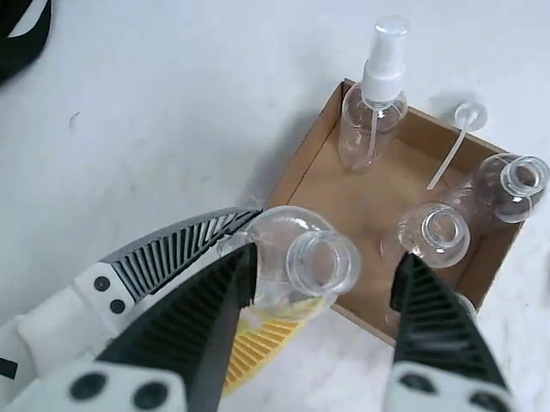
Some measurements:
What's the z-distance of the box at (319, 154) from the camera? A rough figure will do. Reply in plain English. Answer: It's roughly 35 cm from the lens.
Does the tube at (449, 158) fall at a range of less than 80 cm from the camera? Answer: yes
Determine whether the spot at (455, 149) is located at a distance greater than 40 cm from the camera. Answer: no
Which sits further from the lens, the spot at (380, 186) or the spot at (141, 249)? Reply in plain English. Answer: The farther one is the spot at (380, 186).
what is distance of the spot at (357, 143) to the camera
A rough figure will do. Reply in plain English. Answer: Estimated at 30 cm.
Distance from the tube at (449, 158) to the box at (319, 154)? A rough figure will do. Reply in plain English. Answer: It comes to 10 cm.
Tell me how far into the scene the spot at (164, 45) sits, measured from the camera. A rough figure will do. Reply in plain English. Answer: Its depth is about 40 cm.
